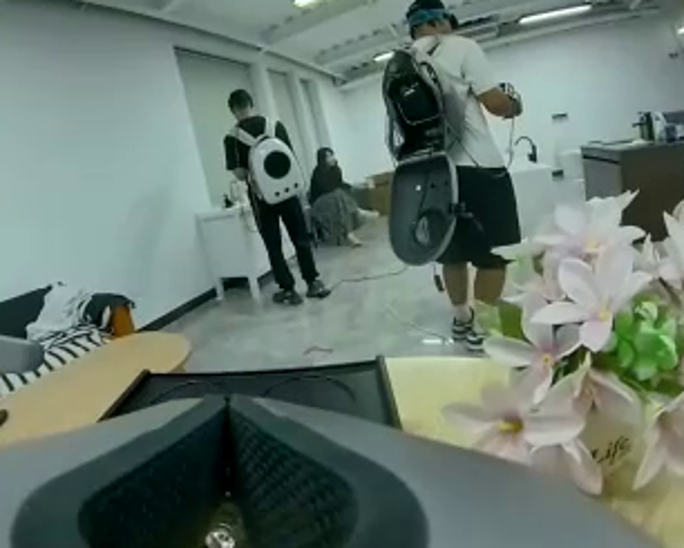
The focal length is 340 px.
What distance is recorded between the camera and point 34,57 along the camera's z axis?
1.316m

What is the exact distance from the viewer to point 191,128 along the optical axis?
2.700 metres

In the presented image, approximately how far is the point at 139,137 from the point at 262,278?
1.742 m

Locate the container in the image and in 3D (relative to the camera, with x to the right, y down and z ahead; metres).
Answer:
(267, 385), at (-0.064, 0.103, 0.302)

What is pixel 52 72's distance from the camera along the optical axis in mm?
1456

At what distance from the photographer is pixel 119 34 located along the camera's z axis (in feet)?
6.332

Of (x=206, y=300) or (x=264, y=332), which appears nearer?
(x=264, y=332)

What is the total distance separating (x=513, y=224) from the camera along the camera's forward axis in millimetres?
1420

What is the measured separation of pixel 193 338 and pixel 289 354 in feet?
2.591

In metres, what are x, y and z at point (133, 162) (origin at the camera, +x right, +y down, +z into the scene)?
(-1.554, -0.850, 2.131)

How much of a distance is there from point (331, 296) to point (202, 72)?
2.695 meters

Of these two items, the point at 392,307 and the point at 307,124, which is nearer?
the point at 392,307

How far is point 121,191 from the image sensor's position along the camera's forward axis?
6.719 feet

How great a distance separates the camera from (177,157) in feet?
8.379

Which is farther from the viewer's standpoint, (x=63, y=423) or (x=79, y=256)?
(x=79, y=256)

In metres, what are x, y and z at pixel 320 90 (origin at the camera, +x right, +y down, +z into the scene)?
(-0.204, -2.876, 4.954)

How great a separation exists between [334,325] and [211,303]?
1.267 meters

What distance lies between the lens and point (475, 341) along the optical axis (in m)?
1.768
